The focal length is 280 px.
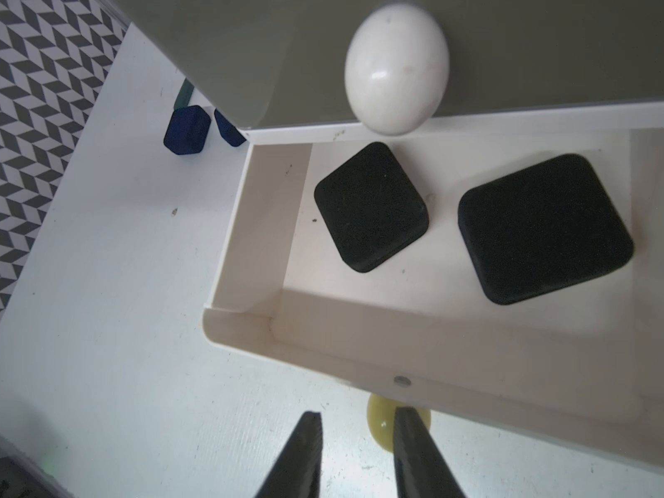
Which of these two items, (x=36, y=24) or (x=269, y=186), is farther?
(x=36, y=24)

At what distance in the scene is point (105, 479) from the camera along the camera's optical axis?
295 mm

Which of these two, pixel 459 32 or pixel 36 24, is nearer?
pixel 459 32

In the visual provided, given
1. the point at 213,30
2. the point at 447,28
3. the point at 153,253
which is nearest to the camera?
the point at 447,28

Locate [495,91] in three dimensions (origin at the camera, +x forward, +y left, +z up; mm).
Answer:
(90, -53, 47)

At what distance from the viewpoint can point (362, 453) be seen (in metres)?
0.213

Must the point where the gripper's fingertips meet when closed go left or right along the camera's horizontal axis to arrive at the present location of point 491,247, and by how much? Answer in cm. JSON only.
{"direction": "right", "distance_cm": 7.9}

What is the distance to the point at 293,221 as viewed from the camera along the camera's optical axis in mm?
199

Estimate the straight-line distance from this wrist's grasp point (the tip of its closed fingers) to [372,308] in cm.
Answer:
8.8

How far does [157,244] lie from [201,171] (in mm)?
107

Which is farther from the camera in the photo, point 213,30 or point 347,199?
point 347,199

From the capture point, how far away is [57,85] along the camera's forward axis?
528 millimetres

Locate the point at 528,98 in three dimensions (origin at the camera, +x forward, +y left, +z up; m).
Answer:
(0.089, -0.063, 0.045)

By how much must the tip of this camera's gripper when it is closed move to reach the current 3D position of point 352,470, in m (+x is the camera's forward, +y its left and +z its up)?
(0.120, -0.008, -0.109)

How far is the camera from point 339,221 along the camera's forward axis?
18.0cm

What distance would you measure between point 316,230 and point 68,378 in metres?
0.403

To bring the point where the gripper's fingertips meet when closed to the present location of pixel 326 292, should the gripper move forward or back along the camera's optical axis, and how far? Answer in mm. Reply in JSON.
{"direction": "forward", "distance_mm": 94}

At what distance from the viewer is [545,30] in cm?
7.1

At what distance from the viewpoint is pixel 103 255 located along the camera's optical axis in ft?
1.331

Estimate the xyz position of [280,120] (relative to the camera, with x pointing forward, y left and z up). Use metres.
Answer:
(0.130, 0.023, 0.054)

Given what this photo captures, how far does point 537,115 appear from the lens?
9.4 centimetres

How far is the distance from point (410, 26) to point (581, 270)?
137 millimetres

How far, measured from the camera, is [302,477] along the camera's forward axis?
0.066m

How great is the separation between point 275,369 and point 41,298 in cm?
42.6

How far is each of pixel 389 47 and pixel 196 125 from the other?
1.294 feet

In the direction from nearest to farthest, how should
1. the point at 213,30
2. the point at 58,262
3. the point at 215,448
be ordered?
the point at 213,30
the point at 215,448
the point at 58,262
